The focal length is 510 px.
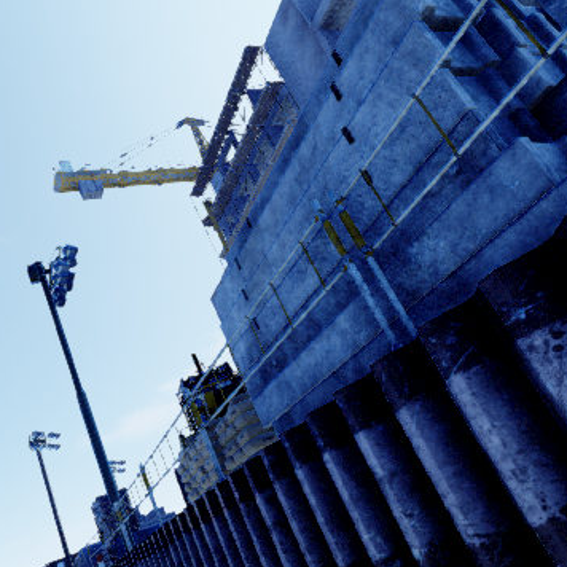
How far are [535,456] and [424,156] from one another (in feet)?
7.03

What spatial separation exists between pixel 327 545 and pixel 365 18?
4734mm

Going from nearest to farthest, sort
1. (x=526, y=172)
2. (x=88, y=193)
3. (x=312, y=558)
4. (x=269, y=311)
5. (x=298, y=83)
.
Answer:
(x=526, y=172) < (x=312, y=558) < (x=269, y=311) < (x=298, y=83) < (x=88, y=193)

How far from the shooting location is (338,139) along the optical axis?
4631mm

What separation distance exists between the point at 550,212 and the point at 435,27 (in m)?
1.63

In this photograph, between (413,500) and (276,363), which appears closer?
(413,500)

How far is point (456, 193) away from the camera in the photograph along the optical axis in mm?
3830

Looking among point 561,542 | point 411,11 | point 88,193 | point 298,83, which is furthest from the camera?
point 88,193

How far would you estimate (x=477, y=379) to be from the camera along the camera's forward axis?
3022mm

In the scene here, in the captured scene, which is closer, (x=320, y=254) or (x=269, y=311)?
(x=320, y=254)

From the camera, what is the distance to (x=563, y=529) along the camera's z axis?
2.69 meters

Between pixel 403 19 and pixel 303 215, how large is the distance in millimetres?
1697

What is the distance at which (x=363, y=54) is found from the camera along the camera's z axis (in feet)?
14.3

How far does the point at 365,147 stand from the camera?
14.4ft

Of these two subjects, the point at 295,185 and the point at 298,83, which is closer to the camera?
the point at 295,185

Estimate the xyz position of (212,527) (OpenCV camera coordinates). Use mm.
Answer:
(-974, 3386, 6559)

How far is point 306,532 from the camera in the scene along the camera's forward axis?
4.61 metres

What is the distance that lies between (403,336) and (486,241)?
3.29 feet

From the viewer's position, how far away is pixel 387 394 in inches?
138

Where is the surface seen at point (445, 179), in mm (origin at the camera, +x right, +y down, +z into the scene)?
(1052, -665, 3888)

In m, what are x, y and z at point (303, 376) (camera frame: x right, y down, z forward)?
(0.18, 1.00, 5.39)

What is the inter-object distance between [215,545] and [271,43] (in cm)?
4256

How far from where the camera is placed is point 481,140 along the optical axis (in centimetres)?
366
